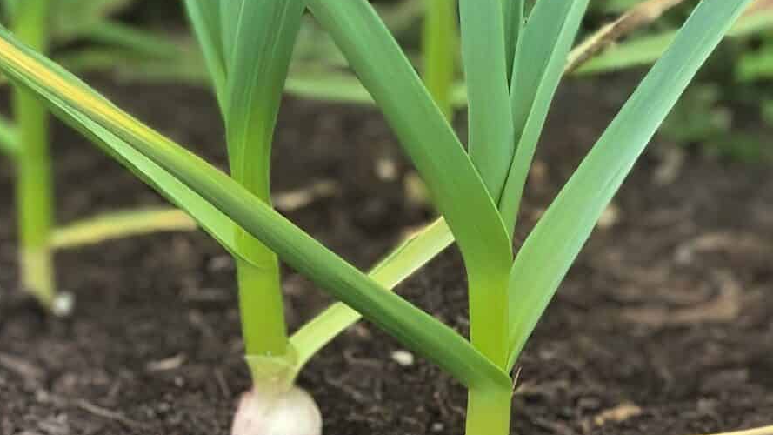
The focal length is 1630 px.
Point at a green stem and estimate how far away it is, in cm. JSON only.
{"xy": [34, 178], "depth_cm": 84.5}
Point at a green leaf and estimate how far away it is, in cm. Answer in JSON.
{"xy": [120, 226], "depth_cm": 85.4}
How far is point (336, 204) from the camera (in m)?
0.978
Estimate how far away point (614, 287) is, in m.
0.901
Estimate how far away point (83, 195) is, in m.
1.032
